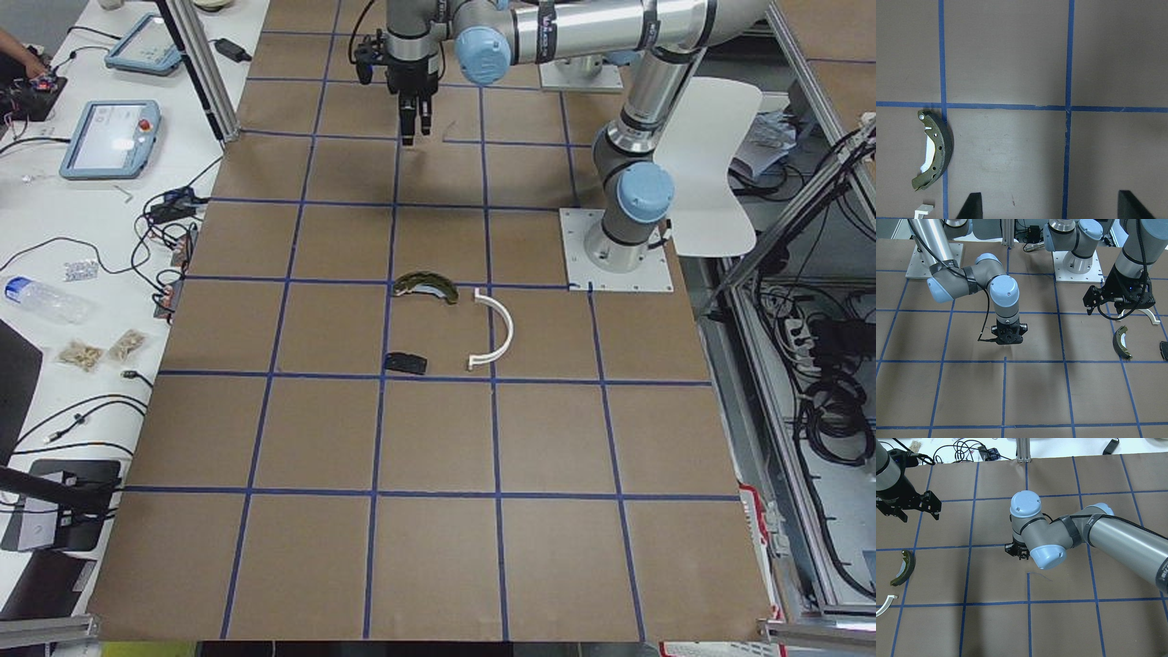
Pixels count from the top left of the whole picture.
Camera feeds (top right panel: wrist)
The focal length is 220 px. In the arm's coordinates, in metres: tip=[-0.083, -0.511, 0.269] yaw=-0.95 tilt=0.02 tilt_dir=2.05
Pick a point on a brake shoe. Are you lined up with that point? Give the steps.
Brake shoe: pixel (939, 154)
Where the gripper would land: (1040, 131)
Offset right in the image ≈ -0.191 m
Offset up in the image ≈ -0.038 m
Image right, in the arm's axes = (cos(yaw), sin(yaw)) = (cos(-0.95), sin(-0.95)) = (0.582, -0.813)
Image up, in the arm's axes = (-sin(yaw), cos(yaw)) = (0.813, 0.582)
Move = offset right * image right + offset up * image up = -0.191 * (0.582, -0.813) + (-0.038) * (0.813, 0.582) = (-0.142, 0.133) m
Target = tip + move = (-0.083, -0.511) + (-0.142, 0.133) = (-0.225, -0.378) m
Distance to move = sqrt((-0.142)^2 + 0.133^2) = 0.195 m
Lined up (within 0.02 m)? 0.195 >= 0.02, so no
